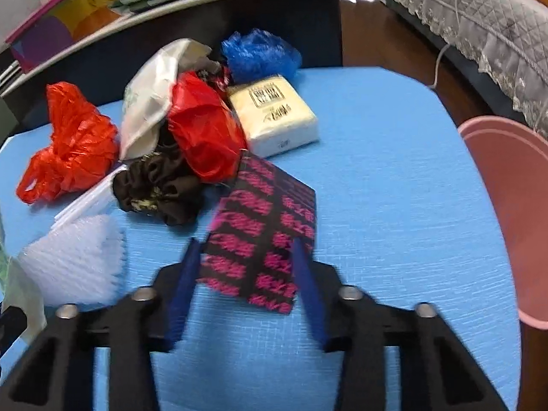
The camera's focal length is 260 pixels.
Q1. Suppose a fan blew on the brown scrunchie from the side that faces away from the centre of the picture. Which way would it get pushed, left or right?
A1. Right

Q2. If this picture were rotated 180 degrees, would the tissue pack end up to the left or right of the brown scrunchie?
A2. Left

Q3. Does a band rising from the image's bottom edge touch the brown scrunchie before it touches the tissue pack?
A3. Yes

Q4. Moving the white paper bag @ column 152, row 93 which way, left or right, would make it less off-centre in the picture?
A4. Right

